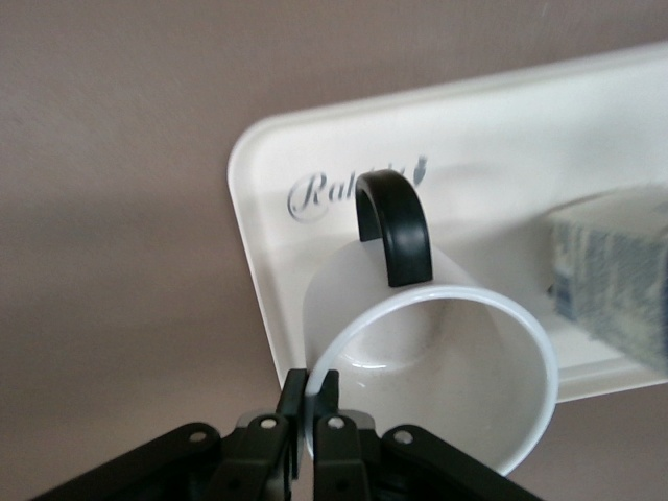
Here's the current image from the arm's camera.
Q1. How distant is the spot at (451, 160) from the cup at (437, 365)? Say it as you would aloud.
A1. one hundred twenty millimetres

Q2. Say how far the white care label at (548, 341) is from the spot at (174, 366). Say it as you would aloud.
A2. not visible

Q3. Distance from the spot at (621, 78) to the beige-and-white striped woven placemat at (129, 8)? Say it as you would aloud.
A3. no beige-and-white striped woven placemat in view

